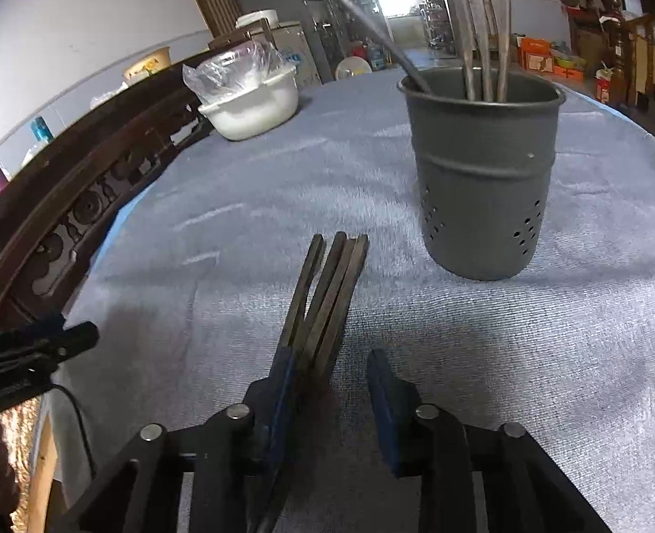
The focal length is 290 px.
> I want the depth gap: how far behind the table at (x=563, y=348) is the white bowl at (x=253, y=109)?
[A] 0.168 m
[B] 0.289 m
[B]
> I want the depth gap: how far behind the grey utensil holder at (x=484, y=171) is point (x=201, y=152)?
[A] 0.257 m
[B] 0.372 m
[B]
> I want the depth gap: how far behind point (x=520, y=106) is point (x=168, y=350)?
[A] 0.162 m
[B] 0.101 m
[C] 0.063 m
[B]
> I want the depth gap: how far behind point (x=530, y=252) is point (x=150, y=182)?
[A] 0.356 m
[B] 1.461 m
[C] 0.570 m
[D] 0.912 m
[A]
